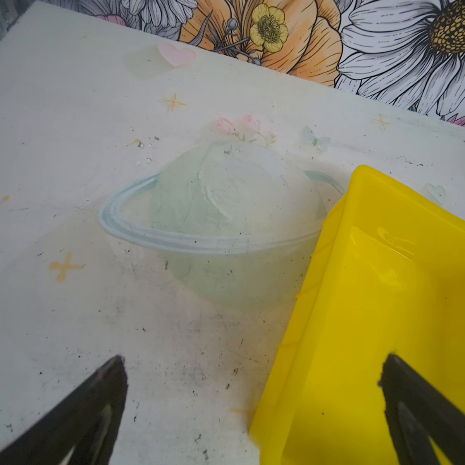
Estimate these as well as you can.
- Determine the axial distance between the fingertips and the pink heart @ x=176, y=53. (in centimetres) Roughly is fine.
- 39 centimetres
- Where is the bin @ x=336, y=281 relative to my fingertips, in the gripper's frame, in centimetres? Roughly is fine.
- right 6 centimetres, down 4 centimetres and forward 10 centimetres
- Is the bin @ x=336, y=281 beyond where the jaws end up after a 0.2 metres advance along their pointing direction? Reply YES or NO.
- NO
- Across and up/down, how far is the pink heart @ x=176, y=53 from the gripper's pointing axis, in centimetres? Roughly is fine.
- left 11 centimetres and up 13 centimetres
